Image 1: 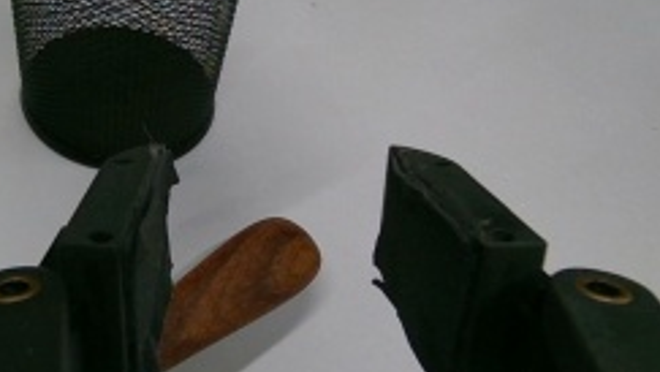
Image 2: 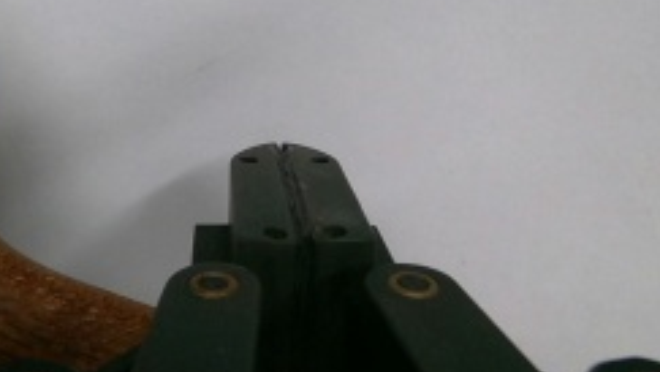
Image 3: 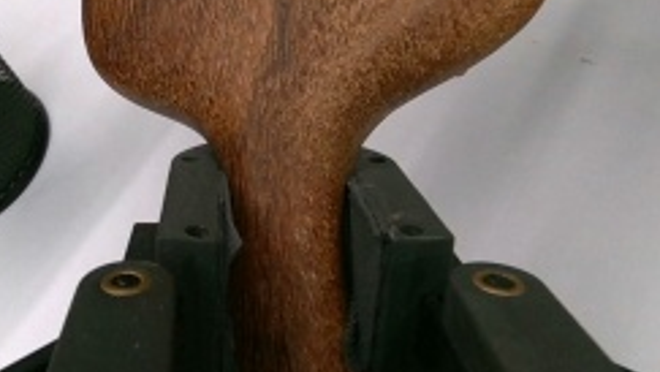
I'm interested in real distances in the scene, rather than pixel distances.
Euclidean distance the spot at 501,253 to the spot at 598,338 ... 1.4 inches
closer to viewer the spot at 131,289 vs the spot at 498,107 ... the spot at 131,289
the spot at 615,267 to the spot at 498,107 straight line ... 2.7 inches
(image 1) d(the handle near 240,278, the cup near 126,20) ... 3.5 inches
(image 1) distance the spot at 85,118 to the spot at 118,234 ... 6.0 inches
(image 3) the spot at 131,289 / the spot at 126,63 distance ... 1.9 inches
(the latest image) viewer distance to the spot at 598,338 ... 7.2 inches
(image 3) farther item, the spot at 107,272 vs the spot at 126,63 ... the spot at 126,63
